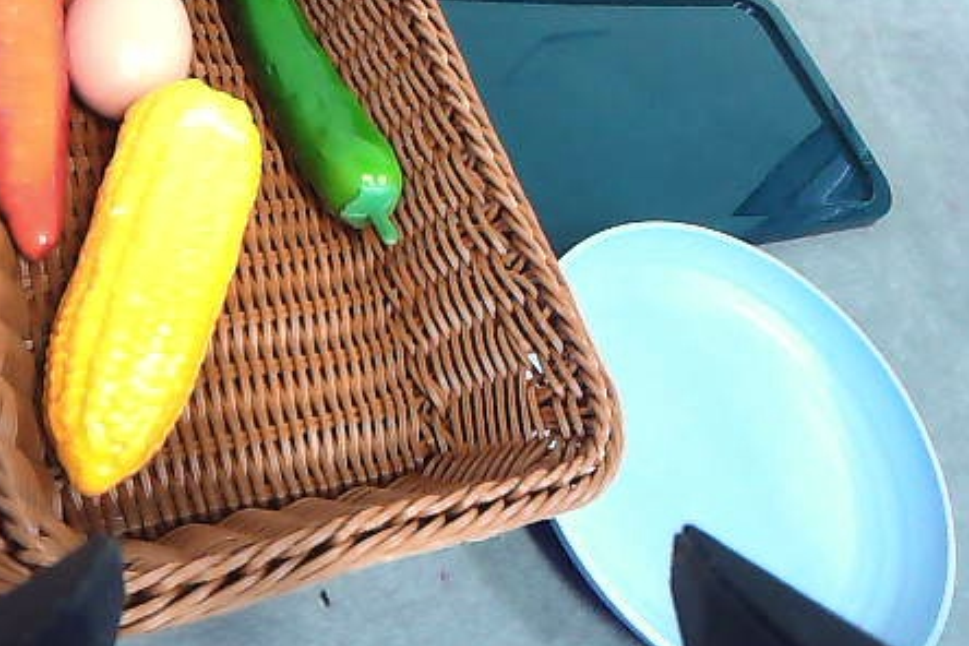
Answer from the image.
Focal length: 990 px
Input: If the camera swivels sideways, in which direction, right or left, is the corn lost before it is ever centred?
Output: Right.
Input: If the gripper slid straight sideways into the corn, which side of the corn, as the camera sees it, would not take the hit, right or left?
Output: Left.
